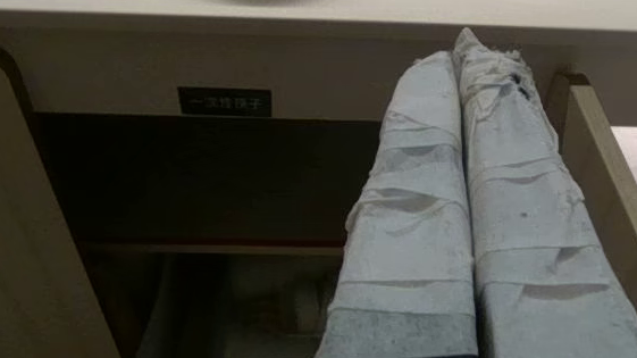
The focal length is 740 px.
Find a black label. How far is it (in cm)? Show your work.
Location: (225, 100)
Edge pixels: (178, 101), (271, 104)
Size in the image = sqrt((271 - 178)^2 + (104 - 101)^2) = 93 px
Physical size: about 7.0 cm
Depth = focal length * physical size / size in the image = 740 * 7.0 / 93 = 55.7 cm
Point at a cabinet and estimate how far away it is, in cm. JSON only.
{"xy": [203, 198], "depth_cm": 92.0}
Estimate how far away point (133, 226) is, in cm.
88.1
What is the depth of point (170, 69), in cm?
52.5
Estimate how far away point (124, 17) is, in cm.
48.3
